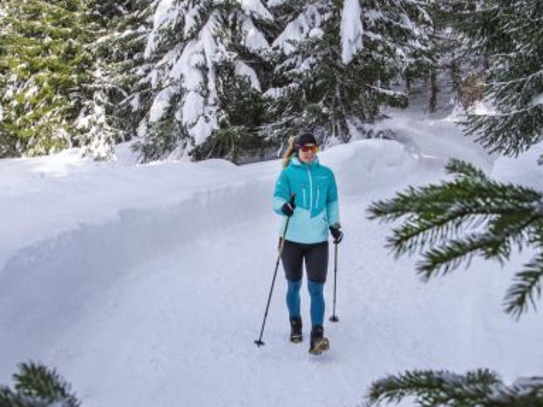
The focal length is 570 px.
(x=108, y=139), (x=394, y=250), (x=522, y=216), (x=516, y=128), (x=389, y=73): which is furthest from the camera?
(x=108, y=139)

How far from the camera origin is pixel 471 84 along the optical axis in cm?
3270

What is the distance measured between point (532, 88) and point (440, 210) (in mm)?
8779

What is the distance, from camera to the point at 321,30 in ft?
55.3

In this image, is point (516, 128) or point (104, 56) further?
point (104, 56)

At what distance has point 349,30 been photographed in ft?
53.9

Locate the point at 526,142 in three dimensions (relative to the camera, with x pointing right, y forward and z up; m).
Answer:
(4.17, 9.25, 1.00)

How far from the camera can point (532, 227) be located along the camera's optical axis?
4.46 feet

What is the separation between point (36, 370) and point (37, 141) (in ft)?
82.1

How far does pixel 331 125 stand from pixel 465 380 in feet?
57.9

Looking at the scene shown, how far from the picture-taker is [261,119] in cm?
2154

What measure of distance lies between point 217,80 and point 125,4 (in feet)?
31.3

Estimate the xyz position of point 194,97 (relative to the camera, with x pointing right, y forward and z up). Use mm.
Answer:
(-2365, 17774, 3297)

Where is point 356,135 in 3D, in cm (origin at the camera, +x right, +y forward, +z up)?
(277, 1854, 221)

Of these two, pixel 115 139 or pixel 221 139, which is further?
pixel 115 139

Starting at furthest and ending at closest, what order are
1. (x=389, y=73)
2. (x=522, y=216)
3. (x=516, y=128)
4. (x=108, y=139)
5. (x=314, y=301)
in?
(x=108, y=139) → (x=389, y=73) → (x=516, y=128) → (x=314, y=301) → (x=522, y=216)

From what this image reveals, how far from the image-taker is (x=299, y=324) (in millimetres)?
6335

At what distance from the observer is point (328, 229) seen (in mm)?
6250

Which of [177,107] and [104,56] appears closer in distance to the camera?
[177,107]

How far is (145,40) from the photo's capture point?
22.0 metres

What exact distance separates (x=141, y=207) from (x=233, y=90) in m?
9.92

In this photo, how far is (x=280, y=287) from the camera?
8640mm

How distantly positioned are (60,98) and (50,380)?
24.4 m
